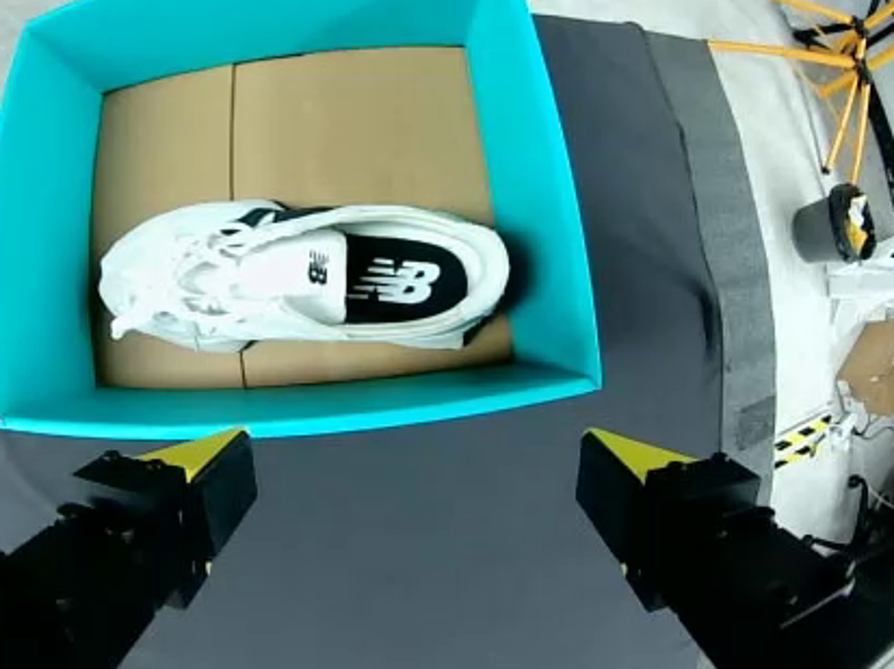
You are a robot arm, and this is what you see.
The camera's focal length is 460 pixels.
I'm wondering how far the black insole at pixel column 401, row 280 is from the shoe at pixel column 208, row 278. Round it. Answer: 12 cm
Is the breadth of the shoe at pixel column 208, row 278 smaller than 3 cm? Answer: nope
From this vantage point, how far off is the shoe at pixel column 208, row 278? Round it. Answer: 25 cm
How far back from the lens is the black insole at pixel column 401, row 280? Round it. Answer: 30 cm
